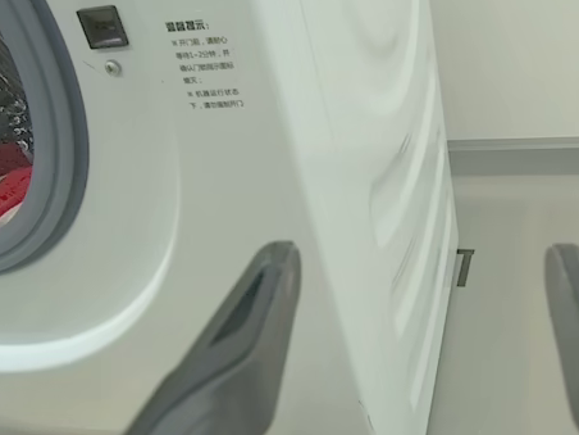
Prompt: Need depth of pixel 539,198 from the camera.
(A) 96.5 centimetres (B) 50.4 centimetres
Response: A

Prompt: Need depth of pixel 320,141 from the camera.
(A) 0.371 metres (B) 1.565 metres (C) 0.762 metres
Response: A

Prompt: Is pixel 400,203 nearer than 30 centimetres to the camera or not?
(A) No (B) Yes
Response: A

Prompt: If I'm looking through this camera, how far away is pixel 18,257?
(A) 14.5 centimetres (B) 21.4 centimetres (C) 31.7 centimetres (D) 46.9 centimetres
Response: D

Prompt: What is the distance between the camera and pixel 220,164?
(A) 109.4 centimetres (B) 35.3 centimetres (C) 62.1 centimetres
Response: B

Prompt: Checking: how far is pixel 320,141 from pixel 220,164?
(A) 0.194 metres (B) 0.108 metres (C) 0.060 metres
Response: C

